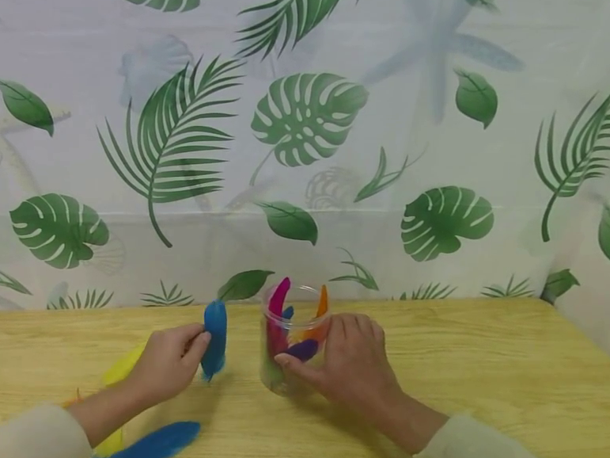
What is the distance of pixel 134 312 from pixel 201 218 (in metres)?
0.228

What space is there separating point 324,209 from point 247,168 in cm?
13.5

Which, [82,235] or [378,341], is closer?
[378,341]

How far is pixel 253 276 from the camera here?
26.48 inches

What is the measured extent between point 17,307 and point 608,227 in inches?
36.05

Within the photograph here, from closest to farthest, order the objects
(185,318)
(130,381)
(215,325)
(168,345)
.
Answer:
(130,381) < (168,345) < (215,325) < (185,318)

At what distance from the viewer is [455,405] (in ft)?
1.838

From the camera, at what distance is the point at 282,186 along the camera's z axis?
0.590m

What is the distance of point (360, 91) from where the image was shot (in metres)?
0.546

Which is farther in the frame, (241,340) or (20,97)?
(241,340)

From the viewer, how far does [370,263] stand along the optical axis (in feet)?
2.280

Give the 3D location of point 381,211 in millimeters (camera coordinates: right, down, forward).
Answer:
(110, -28, 644)

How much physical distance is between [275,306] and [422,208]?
0.292 metres

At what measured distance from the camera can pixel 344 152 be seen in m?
0.583

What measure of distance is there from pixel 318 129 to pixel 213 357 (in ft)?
1.171

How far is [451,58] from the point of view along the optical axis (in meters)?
0.559

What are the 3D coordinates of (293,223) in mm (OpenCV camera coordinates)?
(-18, -10, 624)

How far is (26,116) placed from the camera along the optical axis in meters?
0.476

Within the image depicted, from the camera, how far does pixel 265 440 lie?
0.475 m

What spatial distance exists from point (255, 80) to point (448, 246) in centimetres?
41.9

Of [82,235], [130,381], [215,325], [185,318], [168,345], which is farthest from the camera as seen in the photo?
[185,318]

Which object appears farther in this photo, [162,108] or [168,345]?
[162,108]

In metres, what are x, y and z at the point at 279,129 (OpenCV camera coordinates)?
(-0.035, -0.146, 0.547)
